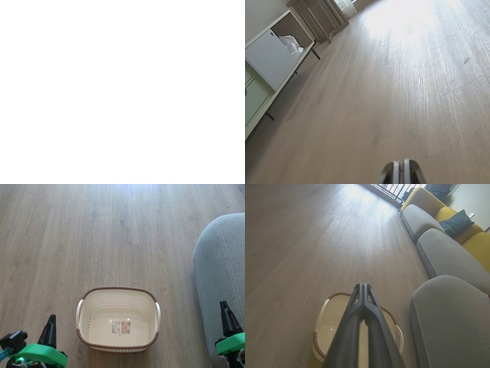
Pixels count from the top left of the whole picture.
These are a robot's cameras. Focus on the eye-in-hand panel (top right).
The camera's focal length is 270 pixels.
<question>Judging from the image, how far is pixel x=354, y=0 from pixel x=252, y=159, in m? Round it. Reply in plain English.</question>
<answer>I get 2.4 m.</answer>
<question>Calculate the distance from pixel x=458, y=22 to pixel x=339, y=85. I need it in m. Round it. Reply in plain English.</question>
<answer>They're about 0.8 m apart.</answer>
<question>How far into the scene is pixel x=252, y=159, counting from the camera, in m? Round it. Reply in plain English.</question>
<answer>Estimated at 1.7 m.</answer>
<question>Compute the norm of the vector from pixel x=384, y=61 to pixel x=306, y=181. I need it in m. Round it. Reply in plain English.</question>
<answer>I get 0.8 m.</answer>
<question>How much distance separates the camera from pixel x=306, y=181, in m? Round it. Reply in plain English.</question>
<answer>Close to 1.1 m.</answer>
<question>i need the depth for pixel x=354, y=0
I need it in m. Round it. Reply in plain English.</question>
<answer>It's 3.4 m away.</answer>
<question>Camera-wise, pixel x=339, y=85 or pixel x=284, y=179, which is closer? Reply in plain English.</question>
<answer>Pixel x=284, y=179 is nearer the lens.</answer>
